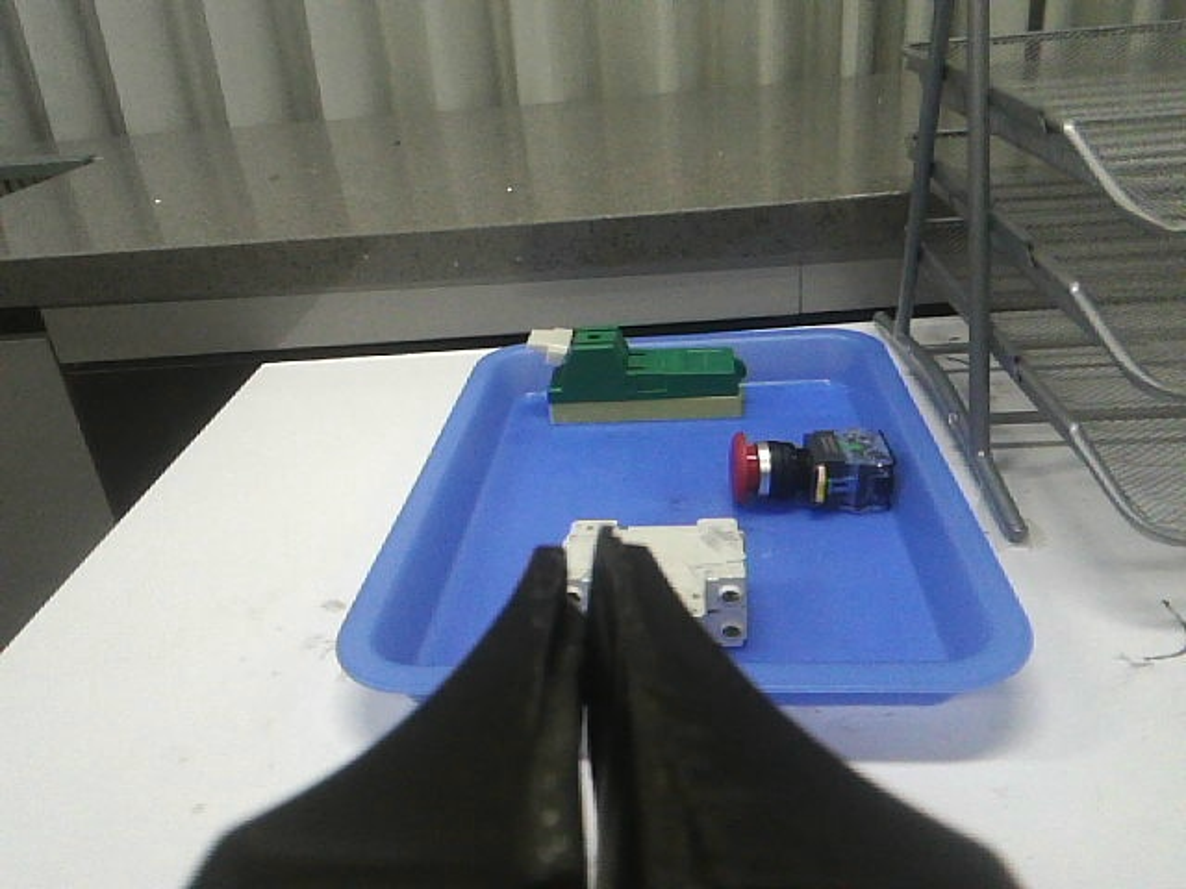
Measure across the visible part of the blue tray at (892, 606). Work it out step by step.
True span ≈ 25.8 cm
Opposite edges: (399, 515), (971, 515)
Span in the image = 971 − 399 = 572 px
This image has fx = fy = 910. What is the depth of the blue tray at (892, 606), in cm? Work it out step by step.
Distance from the camera = focal length × true span ÷ span in the image = 910 × 25.8 ÷ 572 = 41.0 cm
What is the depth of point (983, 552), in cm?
37.0
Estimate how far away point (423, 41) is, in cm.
123.3
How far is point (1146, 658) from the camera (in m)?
0.350
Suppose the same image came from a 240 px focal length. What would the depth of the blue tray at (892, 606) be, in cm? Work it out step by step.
Distance from the camera = focal length × true span ÷ span in the image = 240 × 25.8 ÷ 572 = 10.8 cm
